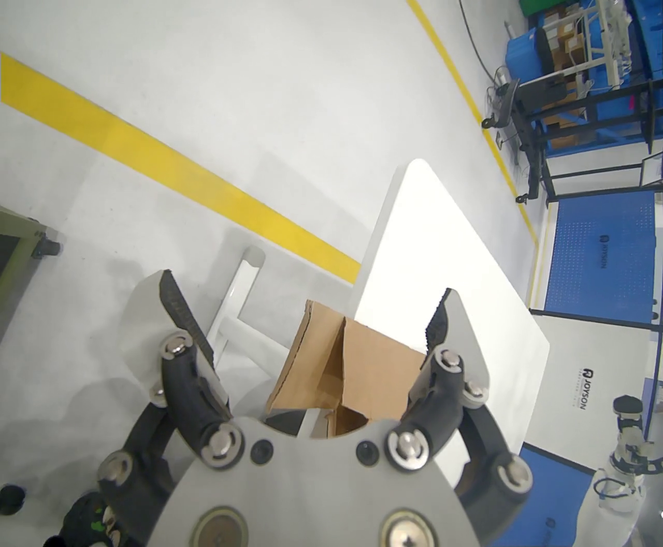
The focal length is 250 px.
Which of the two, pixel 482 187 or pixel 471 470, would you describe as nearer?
pixel 471 470

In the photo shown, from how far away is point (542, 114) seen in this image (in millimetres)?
1828

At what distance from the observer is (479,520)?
54 mm

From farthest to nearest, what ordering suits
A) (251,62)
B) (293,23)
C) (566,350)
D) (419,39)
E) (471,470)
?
(566,350) > (419,39) > (293,23) > (251,62) > (471,470)

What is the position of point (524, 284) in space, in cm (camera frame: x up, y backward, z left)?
(-7.3, -270.5, -235.2)

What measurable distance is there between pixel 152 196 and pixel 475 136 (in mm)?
2056

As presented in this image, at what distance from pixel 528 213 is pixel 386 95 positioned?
8.226ft

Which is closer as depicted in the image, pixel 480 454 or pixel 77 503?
pixel 480 454

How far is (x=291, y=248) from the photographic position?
88.2cm

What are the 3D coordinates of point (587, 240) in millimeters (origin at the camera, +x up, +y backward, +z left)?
(443, -2698, -3184)

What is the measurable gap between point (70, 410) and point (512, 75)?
3579 mm

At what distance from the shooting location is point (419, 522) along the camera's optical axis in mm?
47

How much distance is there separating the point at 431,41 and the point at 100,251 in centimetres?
190.4

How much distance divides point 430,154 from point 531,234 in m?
2.310

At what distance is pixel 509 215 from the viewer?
88.31 inches

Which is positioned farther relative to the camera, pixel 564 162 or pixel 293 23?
pixel 564 162

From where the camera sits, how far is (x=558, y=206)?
3.067 meters

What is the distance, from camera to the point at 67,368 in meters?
0.534

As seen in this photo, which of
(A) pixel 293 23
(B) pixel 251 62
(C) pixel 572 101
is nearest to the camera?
(B) pixel 251 62

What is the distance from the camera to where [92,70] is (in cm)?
52.0

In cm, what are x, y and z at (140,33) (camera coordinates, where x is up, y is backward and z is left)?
(62.2, -56.6, 45.0)

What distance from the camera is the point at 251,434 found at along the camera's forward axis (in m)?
0.061

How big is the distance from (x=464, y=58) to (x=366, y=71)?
1.119 metres
